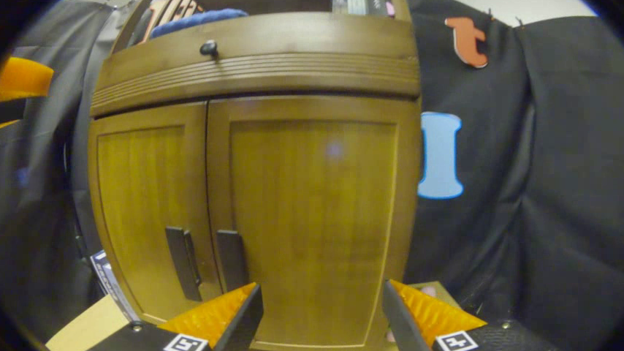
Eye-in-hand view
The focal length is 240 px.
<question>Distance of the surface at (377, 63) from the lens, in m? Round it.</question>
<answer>0.26 m</answer>
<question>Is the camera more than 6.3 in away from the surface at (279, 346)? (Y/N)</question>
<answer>Y</answer>
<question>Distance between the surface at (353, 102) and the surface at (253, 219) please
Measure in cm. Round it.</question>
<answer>21 cm</answer>
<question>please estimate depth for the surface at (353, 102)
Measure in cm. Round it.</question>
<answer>27 cm</answer>
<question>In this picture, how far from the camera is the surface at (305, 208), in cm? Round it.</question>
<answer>29 cm</answer>
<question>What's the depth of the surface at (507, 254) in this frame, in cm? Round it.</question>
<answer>68 cm</answer>
